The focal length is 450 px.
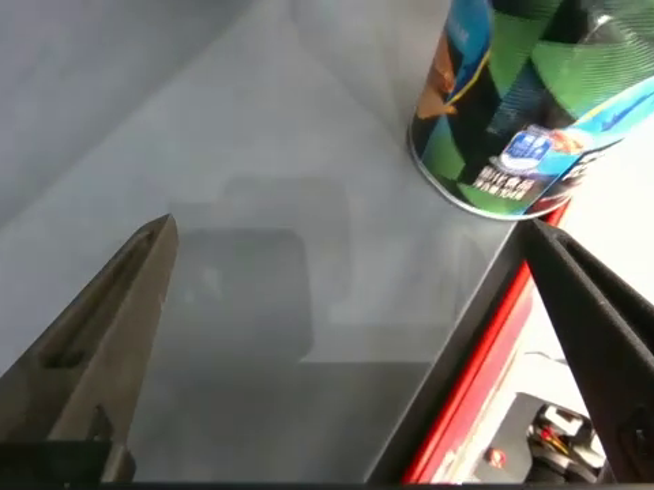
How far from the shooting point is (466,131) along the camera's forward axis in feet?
0.466

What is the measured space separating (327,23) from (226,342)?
14.1cm

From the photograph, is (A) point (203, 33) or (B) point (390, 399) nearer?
(B) point (390, 399)

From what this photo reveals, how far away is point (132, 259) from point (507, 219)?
0.122 metres

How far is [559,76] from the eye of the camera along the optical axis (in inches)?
4.43

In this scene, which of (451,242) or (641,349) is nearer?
(641,349)

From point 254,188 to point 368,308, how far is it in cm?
6.0

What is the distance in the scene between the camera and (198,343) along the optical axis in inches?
5.46

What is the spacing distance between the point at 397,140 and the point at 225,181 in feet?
0.216

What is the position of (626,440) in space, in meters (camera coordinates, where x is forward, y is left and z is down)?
(0.087, -0.058, 0.038)

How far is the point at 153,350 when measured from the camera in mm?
138

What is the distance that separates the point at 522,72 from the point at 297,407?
0.110m

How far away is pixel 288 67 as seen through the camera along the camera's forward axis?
0.185m

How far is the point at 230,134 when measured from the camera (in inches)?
6.78

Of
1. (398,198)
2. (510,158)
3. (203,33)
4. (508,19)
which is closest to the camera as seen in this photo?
(508,19)

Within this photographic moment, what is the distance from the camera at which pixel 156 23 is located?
0.196m

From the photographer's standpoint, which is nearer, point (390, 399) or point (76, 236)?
point (390, 399)

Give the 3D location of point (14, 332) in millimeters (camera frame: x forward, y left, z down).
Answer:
(141, 100, 28)

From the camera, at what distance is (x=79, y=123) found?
175 millimetres

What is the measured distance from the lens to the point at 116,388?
0.088m

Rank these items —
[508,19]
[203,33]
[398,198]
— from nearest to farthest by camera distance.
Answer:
[508,19] < [398,198] < [203,33]

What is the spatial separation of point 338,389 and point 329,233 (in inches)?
2.04

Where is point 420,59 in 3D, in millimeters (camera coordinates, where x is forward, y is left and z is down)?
(187, -38, -76)
